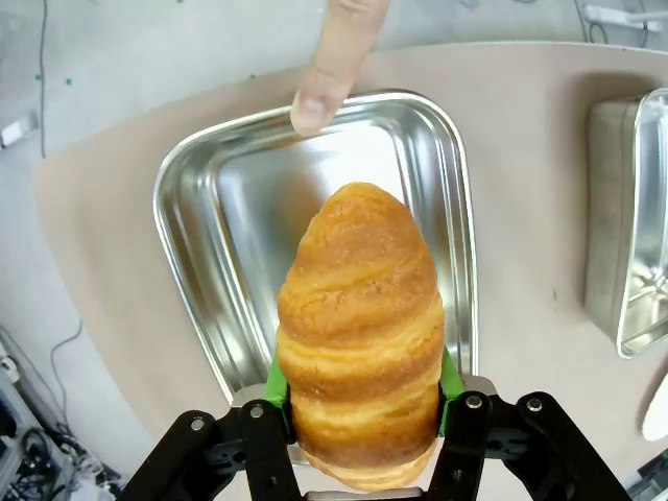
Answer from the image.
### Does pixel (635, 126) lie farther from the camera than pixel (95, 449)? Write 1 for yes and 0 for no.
0

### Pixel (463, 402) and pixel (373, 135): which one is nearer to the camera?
pixel (463, 402)

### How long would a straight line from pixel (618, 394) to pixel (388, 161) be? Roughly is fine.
36 cm

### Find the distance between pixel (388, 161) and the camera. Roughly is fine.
19 cm

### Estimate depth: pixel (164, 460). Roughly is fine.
8 cm

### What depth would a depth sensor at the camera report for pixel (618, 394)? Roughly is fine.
30 cm

